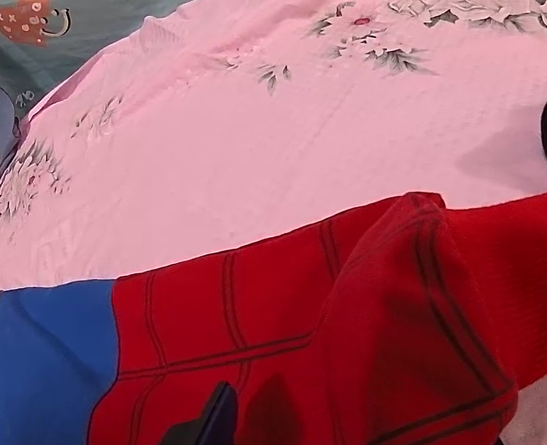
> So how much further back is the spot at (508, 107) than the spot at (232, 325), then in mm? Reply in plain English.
The range offset of the spot at (508, 107) beyond the spot at (232, 325) is 35 mm.
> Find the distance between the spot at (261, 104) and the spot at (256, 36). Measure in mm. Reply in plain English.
The vector from the spot at (261, 104) to the spot at (256, 36) has a length of 131 mm.
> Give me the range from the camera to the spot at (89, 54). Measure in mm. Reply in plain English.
Seen from the camera, the spot at (89, 54) lies at a depth of 595 mm.
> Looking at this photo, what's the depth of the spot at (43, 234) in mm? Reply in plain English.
Measured from the camera, the spot at (43, 234) is 357 mm away.
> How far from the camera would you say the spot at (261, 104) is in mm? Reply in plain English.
The distance from the camera to the spot at (261, 104) is 294 mm.
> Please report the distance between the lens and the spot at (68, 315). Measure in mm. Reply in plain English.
The distance between the lens and the spot at (68, 315) is 222 mm.
